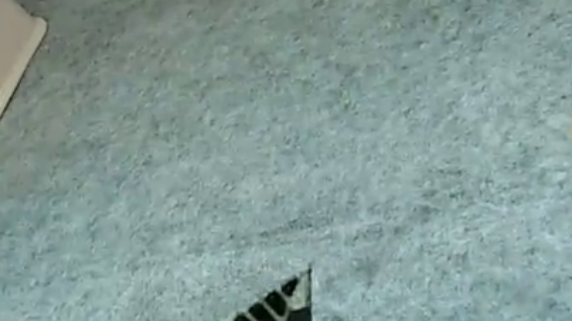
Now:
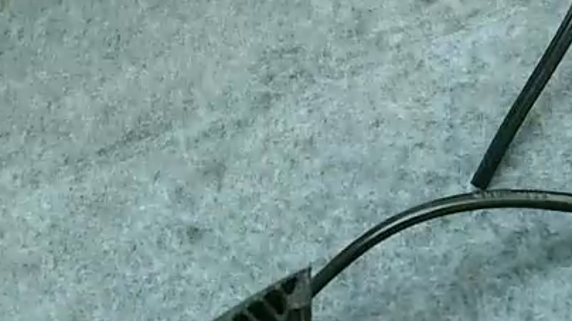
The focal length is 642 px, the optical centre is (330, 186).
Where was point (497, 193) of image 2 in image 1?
out of view
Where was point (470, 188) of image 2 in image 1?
out of view
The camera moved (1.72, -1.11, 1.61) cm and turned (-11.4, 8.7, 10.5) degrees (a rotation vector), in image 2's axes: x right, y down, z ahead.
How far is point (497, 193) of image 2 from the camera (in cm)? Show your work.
In image 1: out of view, so can't triangulate
Estimated depth ≈ 16.6 cm
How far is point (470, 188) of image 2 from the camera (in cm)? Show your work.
In image 1: out of view, so can't triangulate
Estimated depth ≈ 18.3 cm
